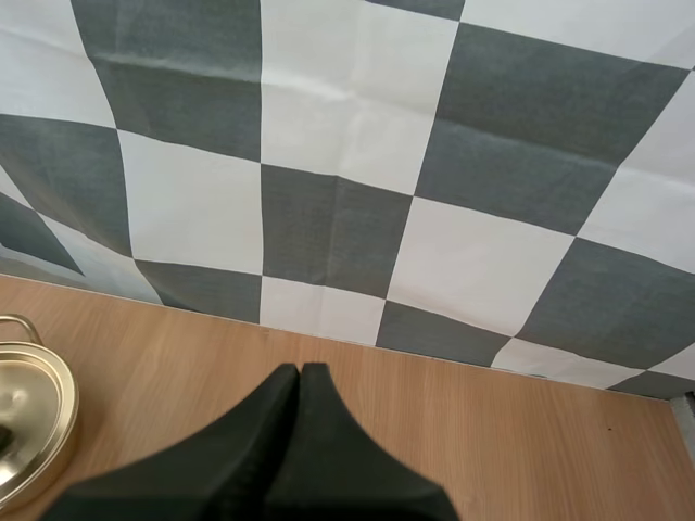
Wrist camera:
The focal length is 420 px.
Estimate how far from the lens the surface at 370,151 is. Use a full sentence.

The surface at 370,151 sits 39.4 centimetres from the camera.

Estimate how far from the lens the surface at 171,371 is. Use a full sentence.

The camera is separated from the surface at 171,371 by 50.9 centimetres.

Estimate the true distance between the surface at 238,104 and the surface at 315,304. Use a full sentence.

The distance separating the surface at 238,104 and the surface at 315,304 is roughly 25.9 centimetres.

The surface at 315,304 vs the surface at 471,291: is the first one farther from the camera? Yes or no?

Yes.

The surface at 176,382 is less than 35 centimetres from camera, true? Yes or no?

No.

Calculate the distance from the surface at 471,291 to the surface at 370,151. Use a full sentence.

As the crow flies, the surface at 471,291 to the surface at 370,151 is 19.5 centimetres.

Which one is closer to the lens, the surface at 611,39 or the surface at 238,104, in this image? Use a full sentence.

For the surface at 611,39 versus the surface at 238,104, closer to the camera is the surface at 611,39.

